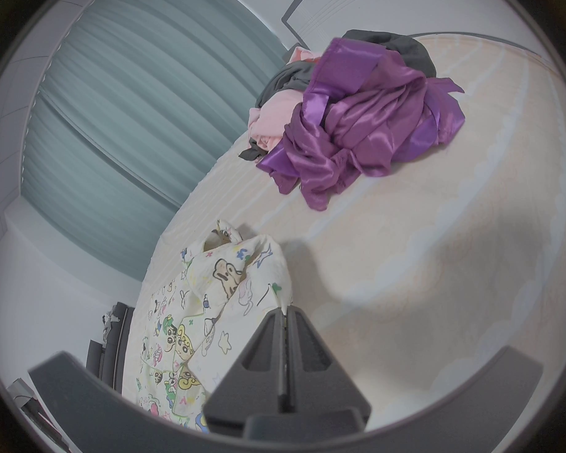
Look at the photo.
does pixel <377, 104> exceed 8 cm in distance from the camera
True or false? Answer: True.
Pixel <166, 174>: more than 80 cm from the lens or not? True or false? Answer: True.
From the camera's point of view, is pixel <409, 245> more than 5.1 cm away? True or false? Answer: True.
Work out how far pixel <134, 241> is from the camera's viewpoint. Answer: Around 148.4 cm.
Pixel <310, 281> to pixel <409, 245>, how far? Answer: Around 8.3 cm.
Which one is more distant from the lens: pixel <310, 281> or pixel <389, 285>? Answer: Pixel <310, 281>.
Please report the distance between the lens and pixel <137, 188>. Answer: Around 119.8 cm.
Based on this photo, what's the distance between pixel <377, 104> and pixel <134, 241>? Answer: Around 234.9 cm.
